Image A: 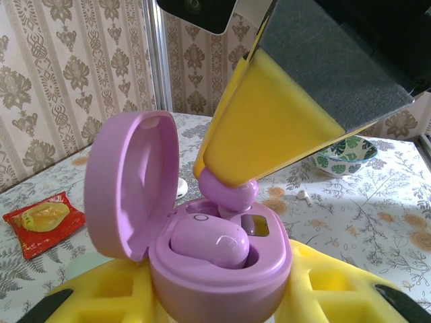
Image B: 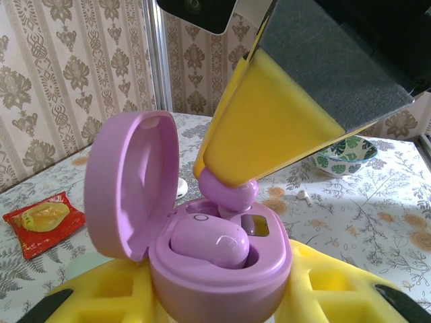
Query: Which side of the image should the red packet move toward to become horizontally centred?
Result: right
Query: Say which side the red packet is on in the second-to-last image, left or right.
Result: left
